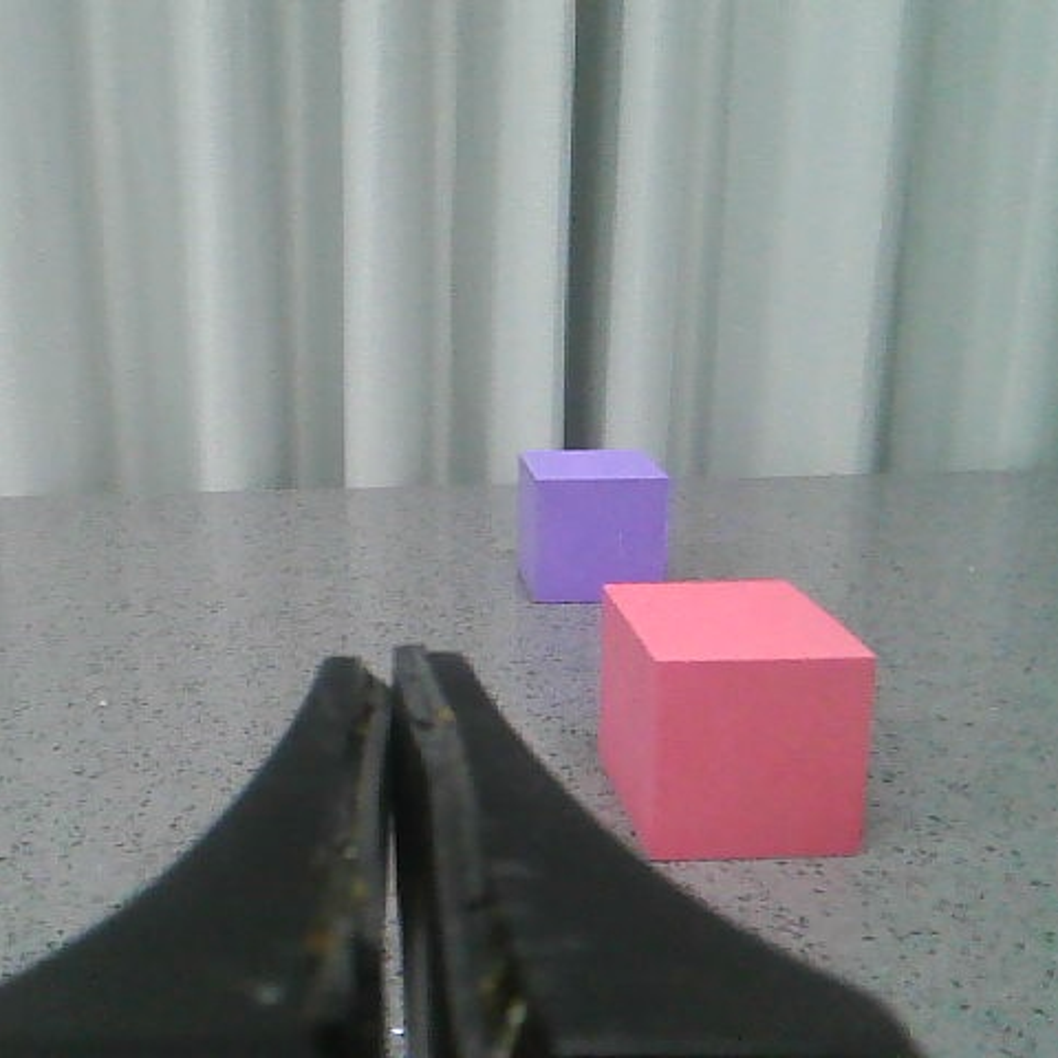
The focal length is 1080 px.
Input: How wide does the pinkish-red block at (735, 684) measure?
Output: 8.1 cm.
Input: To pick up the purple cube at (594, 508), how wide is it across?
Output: 6.8 cm.
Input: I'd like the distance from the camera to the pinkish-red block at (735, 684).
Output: 29.1 cm.
